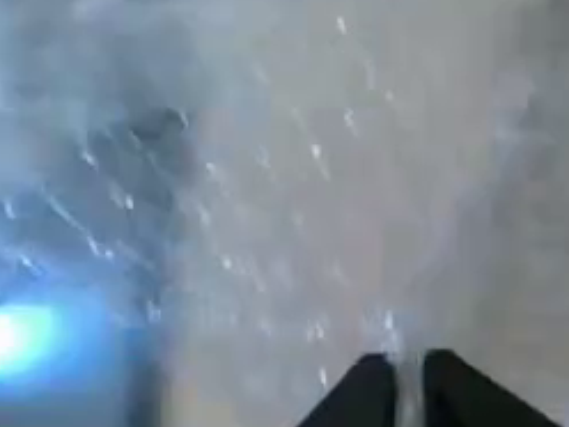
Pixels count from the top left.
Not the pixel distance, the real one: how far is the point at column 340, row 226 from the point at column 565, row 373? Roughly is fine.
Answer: 6 cm.
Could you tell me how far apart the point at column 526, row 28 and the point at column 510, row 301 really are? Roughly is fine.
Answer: 5 cm.
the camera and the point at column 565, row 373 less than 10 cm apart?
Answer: Nope.
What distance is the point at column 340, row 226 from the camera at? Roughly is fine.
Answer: 17 cm.
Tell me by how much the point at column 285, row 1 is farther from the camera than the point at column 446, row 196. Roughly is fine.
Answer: 3 cm.
